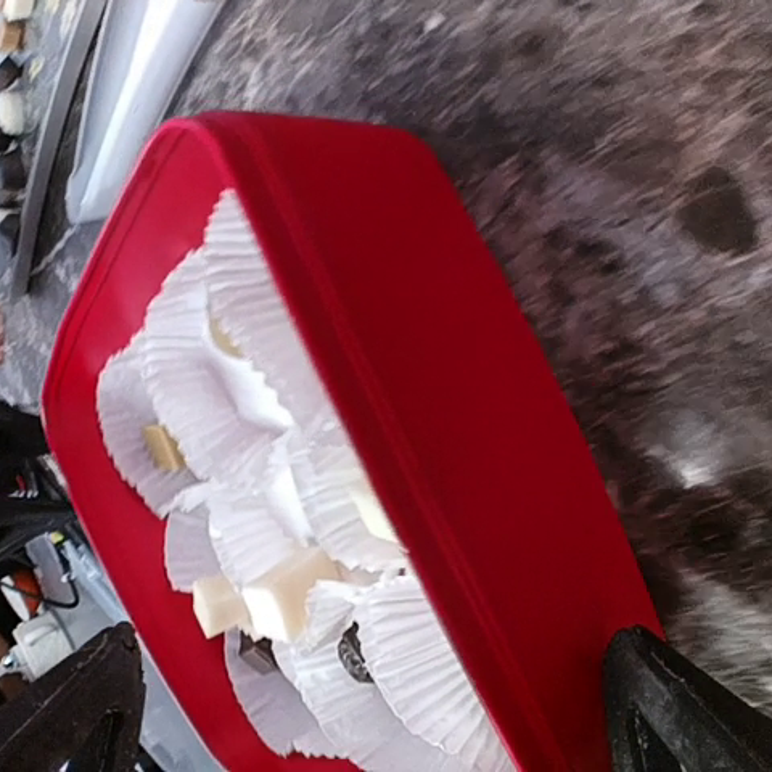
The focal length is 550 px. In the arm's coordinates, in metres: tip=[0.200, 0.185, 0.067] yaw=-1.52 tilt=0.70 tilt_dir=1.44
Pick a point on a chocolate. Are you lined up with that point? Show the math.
Chocolate: pixel (8, 71)
Going straight down, the gripper lands at: (518, 530)
Error right in the image ≈ -0.352 m
Error up in the image ≈ 0.195 m
Image right, in the arm's axes = (cos(yaw), sin(yaw)) = (cos(-1.52), sin(-1.52)) = (0.051, -0.999)
Image up, in the arm's axes = (-sin(yaw), cos(yaw)) = (0.999, 0.051)
Move = error right * image right + error up * image up = -0.352 * (0.051, -0.999) + 0.195 * (0.999, 0.051) = (0.177, 0.362) m
Target = tip + move = (0.200, 0.185) + (0.177, 0.362) = (0.377, 0.547) m
Distance to move = sqrt(0.177^2 + 0.362^2) = 0.403 m
Lined up (within 0.02 m)? 0.403 >= 0.02, so no
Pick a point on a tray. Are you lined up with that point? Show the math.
Tray: pixel (427, 354)
Going straight down, the gripper lands at: (518, 530)
Error right in the image ≈ -0.003 m
Error up in the image ≈ 0.054 m
Image right, in the arm's axes = (cos(yaw), sin(yaw)) = (cos(-1.52), sin(-1.52)) = (0.051, -0.999)
Image up, in the arm's axes = (-sin(yaw), cos(yaw)) = (0.999, 0.051)
Move = error right * image right + error up * image up = -0.003 * (0.051, -0.999) + 0.054 * (0.999, 0.051) = (0.054, 0.006) m
Target = tip + move = (0.200, 0.185) + (0.054, 0.006) = (0.254, 0.191) m
Distance to move = sqrt(0.054^2 + 0.006^2) = 0.054 m
Lined up (within 0.02 m)? 0.054 >= 0.02, so no
